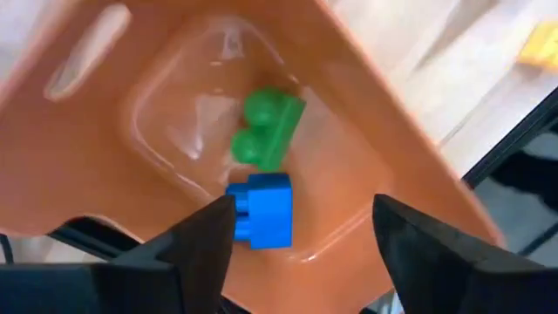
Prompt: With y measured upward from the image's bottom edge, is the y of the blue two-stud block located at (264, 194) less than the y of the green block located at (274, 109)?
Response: Yes

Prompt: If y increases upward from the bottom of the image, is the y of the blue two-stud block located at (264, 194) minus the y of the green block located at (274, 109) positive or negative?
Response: Negative

